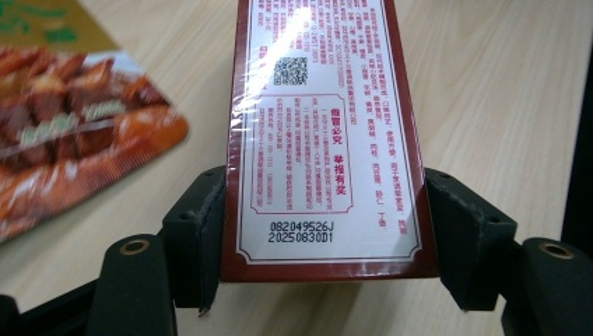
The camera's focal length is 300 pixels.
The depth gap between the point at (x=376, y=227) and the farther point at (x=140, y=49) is 9.3 centimeters.
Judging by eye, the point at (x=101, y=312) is 4.7 centimeters from the camera.
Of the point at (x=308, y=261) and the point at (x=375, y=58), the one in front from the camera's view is the point at (x=308, y=261).
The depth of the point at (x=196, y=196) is 7.4 centimeters.
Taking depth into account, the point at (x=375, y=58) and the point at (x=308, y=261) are 6.6 centimeters apart.
